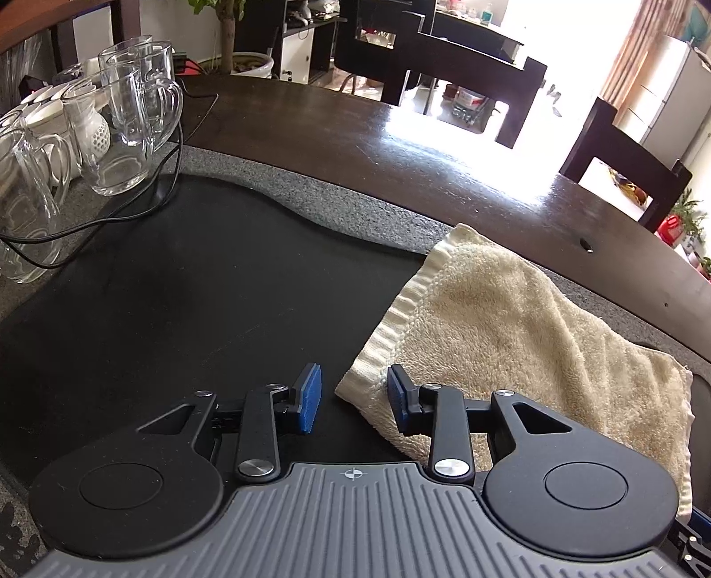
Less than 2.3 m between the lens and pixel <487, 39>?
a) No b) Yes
b
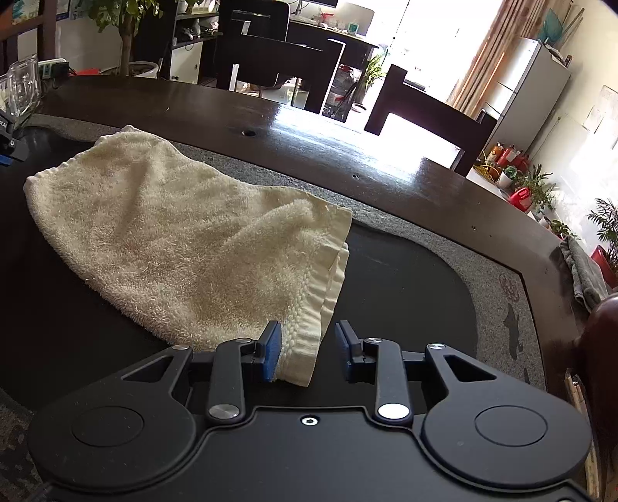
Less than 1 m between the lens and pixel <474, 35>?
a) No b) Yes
a
